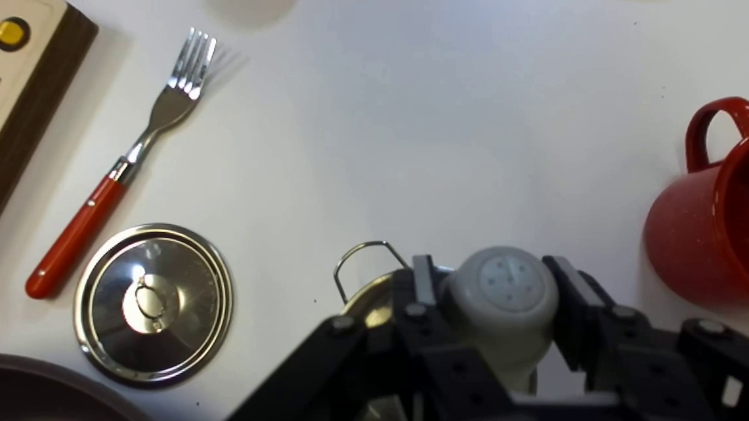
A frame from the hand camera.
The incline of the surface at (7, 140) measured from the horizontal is 86 deg.
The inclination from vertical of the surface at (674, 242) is 6 deg.
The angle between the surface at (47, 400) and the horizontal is 47 deg.
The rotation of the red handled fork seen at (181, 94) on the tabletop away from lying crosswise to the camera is 63 deg.
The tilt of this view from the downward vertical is 12 deg.
